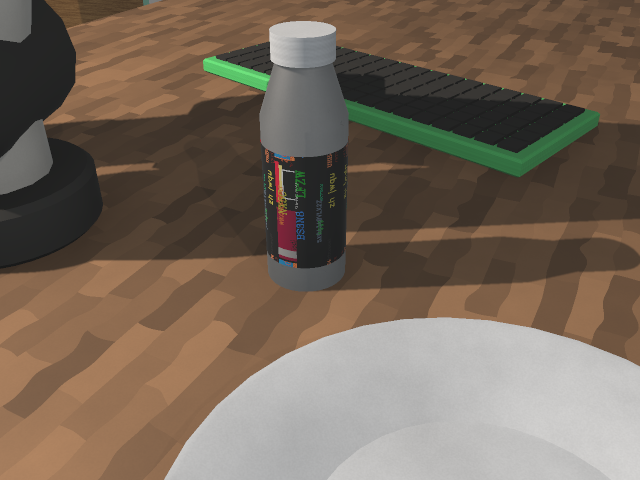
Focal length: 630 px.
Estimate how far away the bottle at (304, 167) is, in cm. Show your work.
Actual span ≈ 13.4 cm
Opposite edges: (304, 21), (304, 291)
Apparent span = 291 − 21 = 270 px
Depth = focal length × actual span / apparent span = 630 × 13.4 / 270 = 31.3 cm
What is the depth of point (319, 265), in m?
0.33
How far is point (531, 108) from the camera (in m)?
0.52
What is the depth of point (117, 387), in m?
0.28
